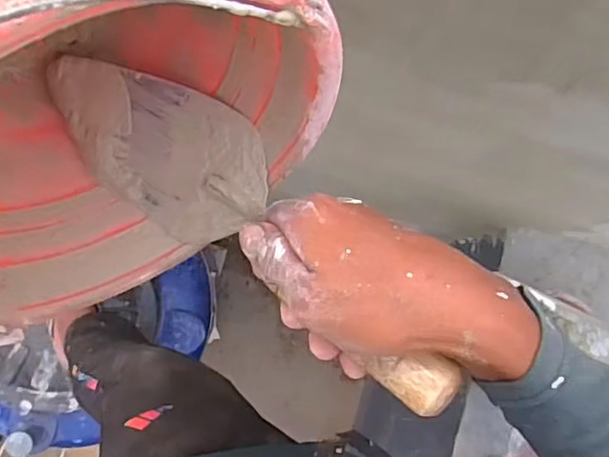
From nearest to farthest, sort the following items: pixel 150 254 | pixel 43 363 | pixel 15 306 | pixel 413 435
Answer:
pixel 15 306
pixel 150 254
pixel 43 363
pixel 413 435

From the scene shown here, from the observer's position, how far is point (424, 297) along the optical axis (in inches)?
10.21

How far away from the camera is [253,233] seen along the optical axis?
12.55 inches

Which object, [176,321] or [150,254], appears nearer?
[150,254]

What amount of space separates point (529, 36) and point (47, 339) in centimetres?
112.5

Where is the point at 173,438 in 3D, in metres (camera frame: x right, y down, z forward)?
(-0.131, 0.210, 0.598)

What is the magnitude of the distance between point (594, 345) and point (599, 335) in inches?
0.91

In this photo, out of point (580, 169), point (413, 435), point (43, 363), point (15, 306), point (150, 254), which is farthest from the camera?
point (413, 435)

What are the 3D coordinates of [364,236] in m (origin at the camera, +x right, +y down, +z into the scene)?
(0.028, 0.004, 0.277)

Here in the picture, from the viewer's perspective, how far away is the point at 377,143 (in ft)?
3.267

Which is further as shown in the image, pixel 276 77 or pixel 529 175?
pixel 529 175

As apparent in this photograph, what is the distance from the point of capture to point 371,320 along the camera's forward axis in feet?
0.862

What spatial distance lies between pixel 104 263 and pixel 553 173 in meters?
0.738

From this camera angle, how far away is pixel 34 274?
0.355 metres

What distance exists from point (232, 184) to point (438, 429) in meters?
1.307

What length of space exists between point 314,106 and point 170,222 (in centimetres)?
13.0

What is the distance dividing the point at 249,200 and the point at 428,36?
0.954ft

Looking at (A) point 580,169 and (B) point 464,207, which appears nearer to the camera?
(A) point 580,169

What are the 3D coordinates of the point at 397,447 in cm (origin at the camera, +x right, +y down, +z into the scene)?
(25.9, 61.3, 165.0)

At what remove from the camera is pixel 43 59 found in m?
0.398

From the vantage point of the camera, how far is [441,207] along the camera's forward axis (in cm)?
117.3

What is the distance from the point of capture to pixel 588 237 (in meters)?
1.300

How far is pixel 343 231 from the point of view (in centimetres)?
28.0
